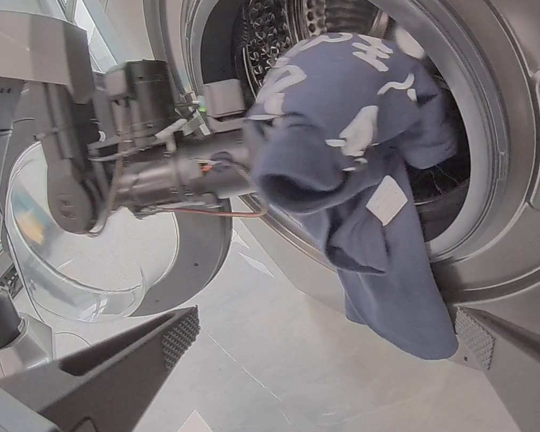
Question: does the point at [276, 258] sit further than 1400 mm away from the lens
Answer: No.

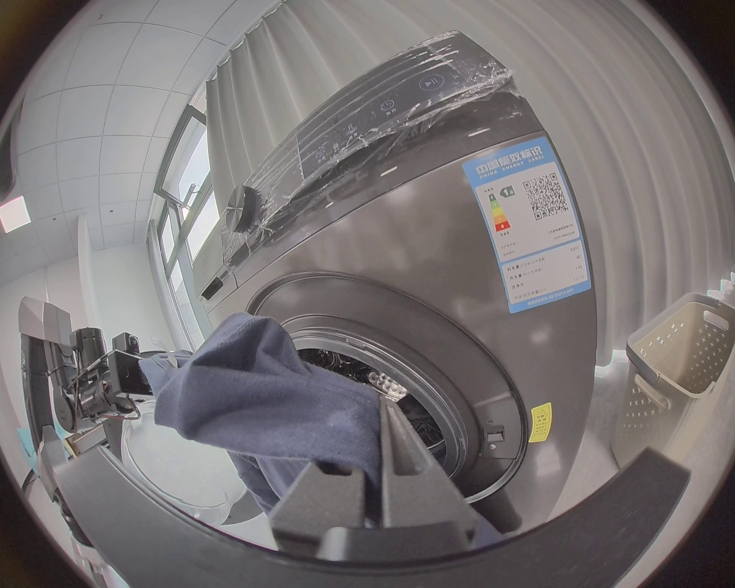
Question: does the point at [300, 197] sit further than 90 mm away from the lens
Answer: Yes.

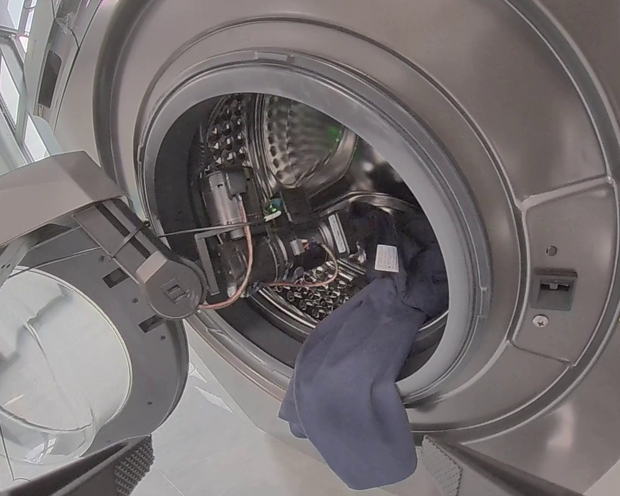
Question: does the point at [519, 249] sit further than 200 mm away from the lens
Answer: No.

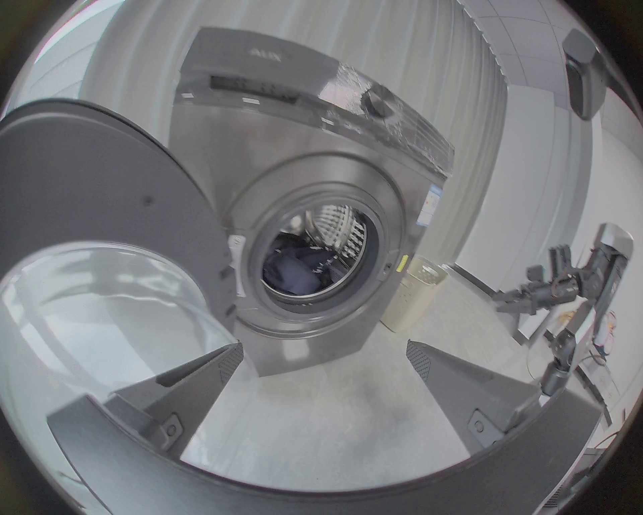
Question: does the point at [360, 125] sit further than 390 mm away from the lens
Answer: No.

